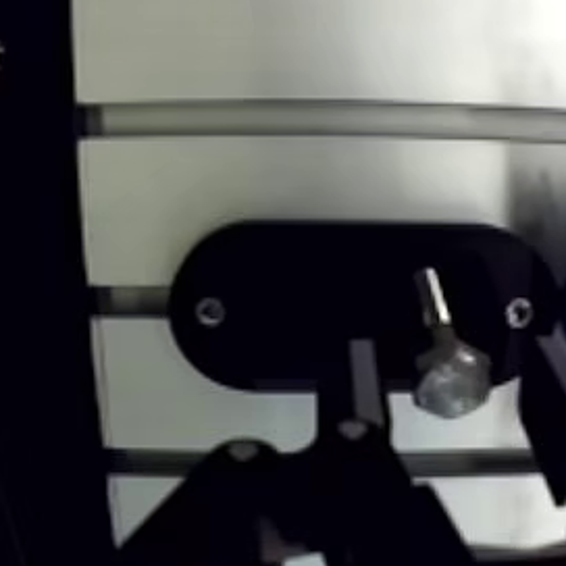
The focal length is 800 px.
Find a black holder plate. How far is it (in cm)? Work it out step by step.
Pixel: (311, 279)
Edge pixels: (169, 305), (554, 305)
Size in the image = 554 - 169 = 385 px
Real size ~ 10.3 cm
Distance from the camera = focal length * real size / size in the image = 800 * 10.3 / 385 = 21.4 cm
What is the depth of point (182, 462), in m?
0.235
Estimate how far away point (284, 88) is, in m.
0.202
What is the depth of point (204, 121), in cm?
21.0
